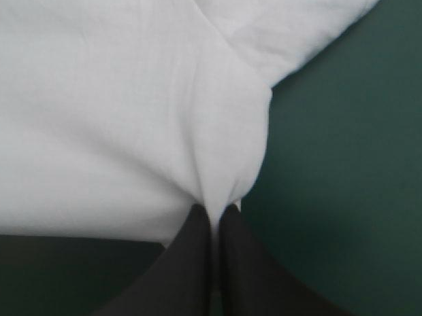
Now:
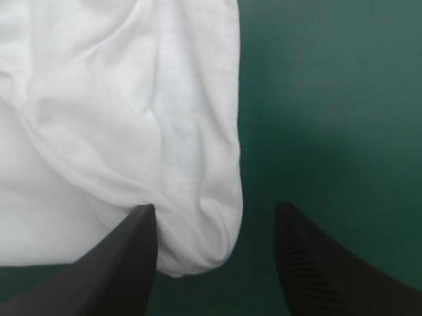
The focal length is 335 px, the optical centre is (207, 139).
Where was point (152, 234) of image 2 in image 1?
on the gripper
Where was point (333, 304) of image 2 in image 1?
on the gripper
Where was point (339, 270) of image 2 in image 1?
on the gripper
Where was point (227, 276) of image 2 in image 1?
out of view
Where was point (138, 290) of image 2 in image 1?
on the gripper
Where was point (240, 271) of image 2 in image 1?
out of view
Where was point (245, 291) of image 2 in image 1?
out of view
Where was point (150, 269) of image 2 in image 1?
on the gripper
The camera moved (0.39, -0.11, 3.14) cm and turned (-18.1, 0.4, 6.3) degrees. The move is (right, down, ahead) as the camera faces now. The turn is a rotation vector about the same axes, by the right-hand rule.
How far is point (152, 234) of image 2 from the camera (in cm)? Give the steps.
In image 1: it moves with the camera, so can't triangulate
Estimated depth ≈ 11.5 cm
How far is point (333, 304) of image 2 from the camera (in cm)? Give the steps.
In image 1: it moves with the camera, so can't triangulate
Estimated depth ≈ 6.8 cm
